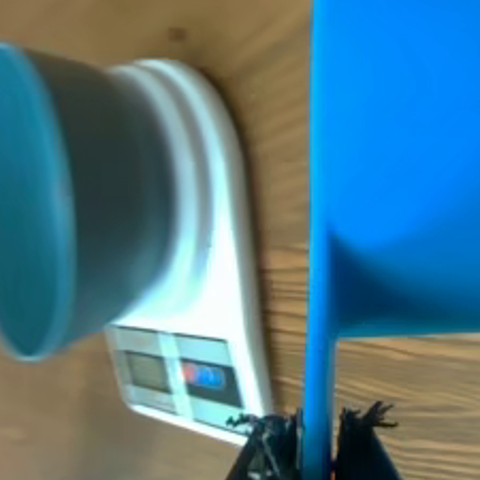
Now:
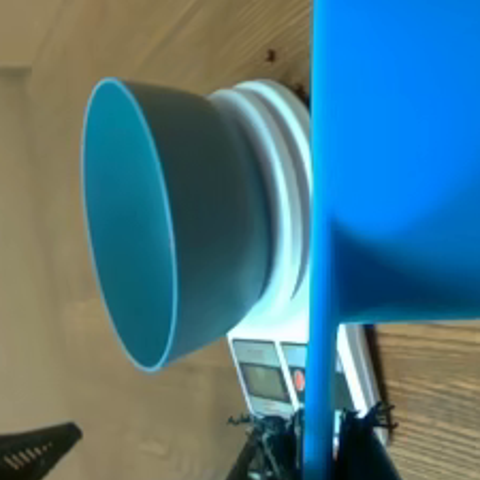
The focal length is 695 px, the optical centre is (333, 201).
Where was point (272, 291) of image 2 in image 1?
[166, 279]
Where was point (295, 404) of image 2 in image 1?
[180, 396]
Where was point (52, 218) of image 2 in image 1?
out of view
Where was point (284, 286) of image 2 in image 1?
[182, 276]
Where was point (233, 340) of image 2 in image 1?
[118, 327]
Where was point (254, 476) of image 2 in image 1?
on the gripper
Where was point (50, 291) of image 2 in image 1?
out of view
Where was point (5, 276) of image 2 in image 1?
out of view
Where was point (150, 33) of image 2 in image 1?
out of view
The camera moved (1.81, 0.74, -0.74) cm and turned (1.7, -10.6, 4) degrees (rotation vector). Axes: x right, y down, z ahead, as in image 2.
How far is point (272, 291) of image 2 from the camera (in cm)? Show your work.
In image 1: (166, 279)
Lens distortion: small
With the camera's turn undone = (166, 279) rotated by (-1.7, 10.6, -4) degrees = (304, 305)
Disparity in x = 304 − 272 = 32 px
Pixels from centre = 304 − 333 = -29 px
Depth = (focal length × move right − pixels from centre × move ahead) / disparity = (695 × 1.81 − (-29) × (-0.74)) / 32 = (1257.95 − 21.46) / 32 = 1236.49 / 32 = 38.6 cm
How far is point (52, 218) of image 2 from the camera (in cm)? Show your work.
In image 1: out of view, so can't triangulate
Estimated depth ≈ 106.0 cm
